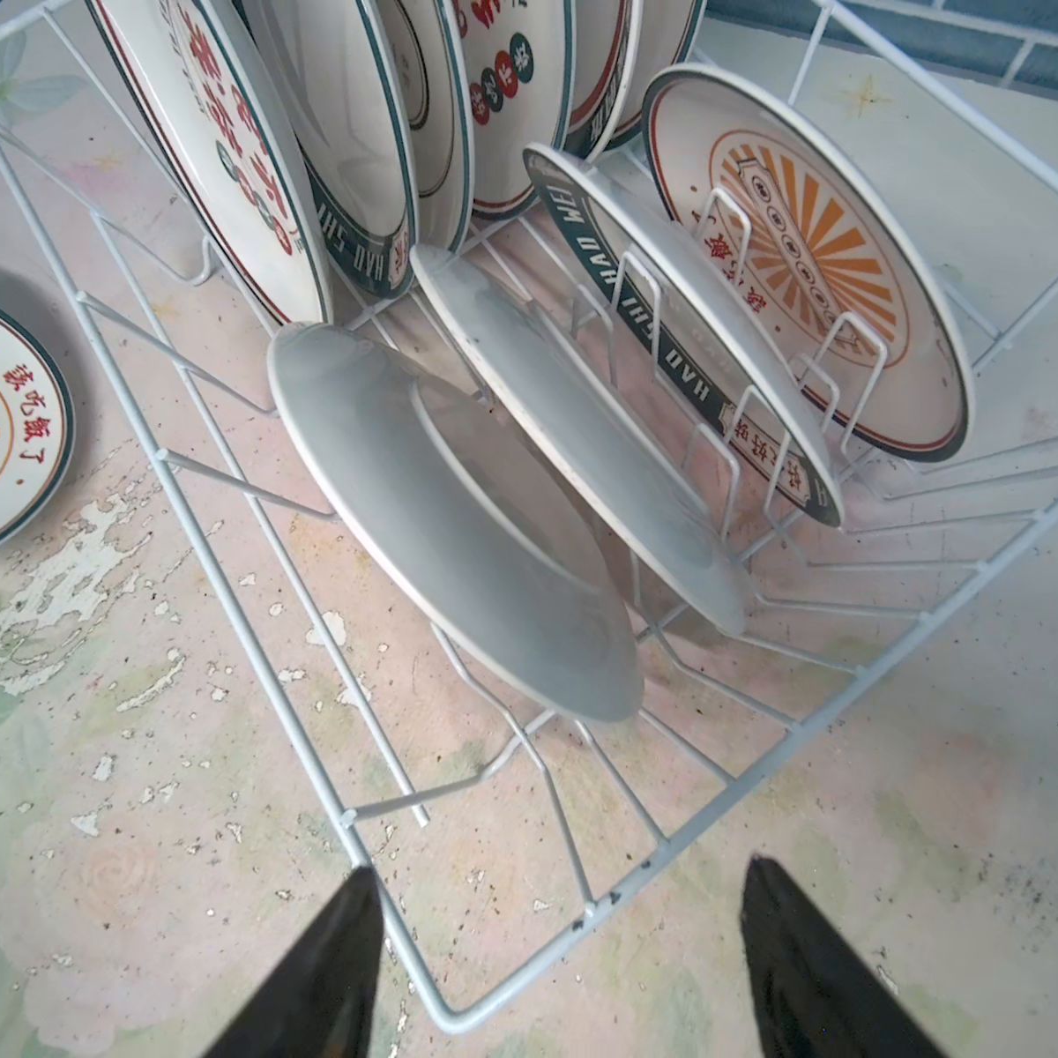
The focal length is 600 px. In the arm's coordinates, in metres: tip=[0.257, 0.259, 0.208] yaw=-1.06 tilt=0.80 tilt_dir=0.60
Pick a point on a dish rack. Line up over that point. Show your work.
Dish rack: pixel (897, 545)
Spot straight below the gripper: (586, 814)
Gap right in the image: about 0.162 m
Gap up in the image: about 0.119 m
Image right, in the arm's axes = (cos(yaw), sin(yaw)) = (cos(-1.06), sin(-1.06)) = (0.489, -0.872)
Image up, in the arm's axes = (-sin(yaw), cos(yaw)) = (0.872, 0.489)
Move = gap right * image right + gap up * image up = 0.162 * (0.489, -0.872) + 0.119 * (0.872, 0.489) = (0.183, -0.083) m
Goal = tip + move = (0.257, 0.259) + (0.183, -0.083) = (0.440, 0.176) m
Length of the move = sqrt(0.183^2 + (-0.083)^2) = 0.201 m
Lined up already (within 0.02 m)? 0.201 >= 0.02, so no
